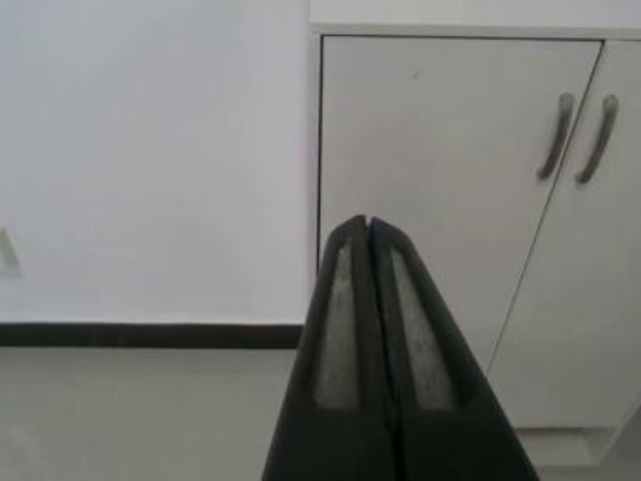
What depth does the camera see point <178, 343> at? -> Around 98.6 centimeters.
how far apart point <178, 343> and point <502, 81> -> Approximately 73.6 centimeters.
So is point <502, 81> further from the camera than 21 centimeters, would you say? Yes or no? -> Yes
What's the distance to point <24, 202> from the camera position? -> Point <24, 202> sits about 79.8 centimeters away.
What's the distance between point <24, 202> and point <254, 385>? -> That's roughly 44.8 centimeters.
Estimate the camera's range to point <540, 273>. -> That's 57.4 centimeters.
